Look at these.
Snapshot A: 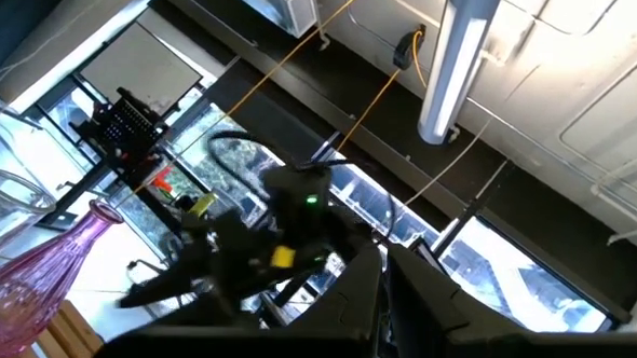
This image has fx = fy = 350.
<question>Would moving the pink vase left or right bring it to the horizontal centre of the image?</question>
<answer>Right</answer>
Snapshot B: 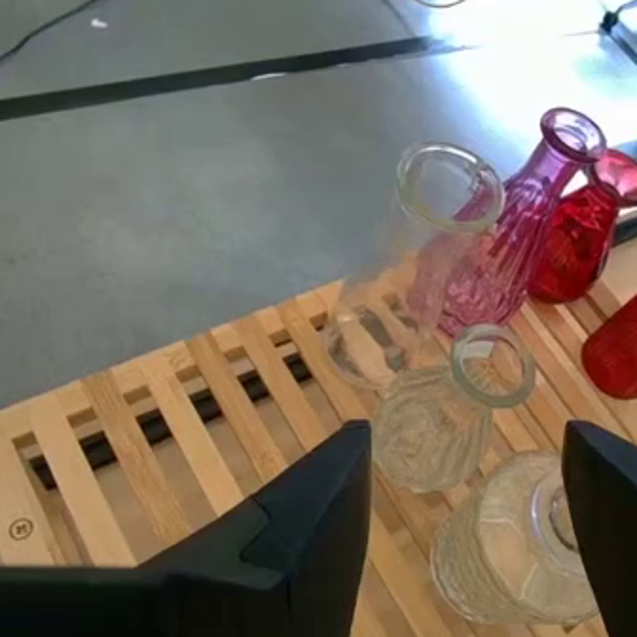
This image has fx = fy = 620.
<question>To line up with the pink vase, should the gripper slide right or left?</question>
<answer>Right</answer>
